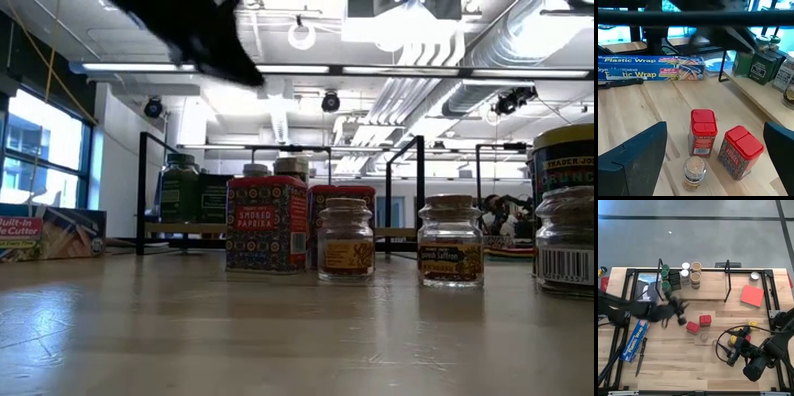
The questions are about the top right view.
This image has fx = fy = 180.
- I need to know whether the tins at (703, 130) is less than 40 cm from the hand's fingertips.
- yes
